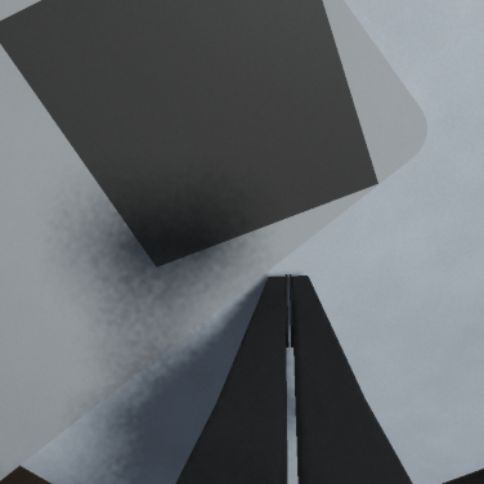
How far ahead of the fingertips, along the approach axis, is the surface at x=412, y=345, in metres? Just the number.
0.007
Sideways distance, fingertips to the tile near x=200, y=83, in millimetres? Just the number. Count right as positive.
-24
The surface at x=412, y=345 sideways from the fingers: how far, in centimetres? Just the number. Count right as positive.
+5.2
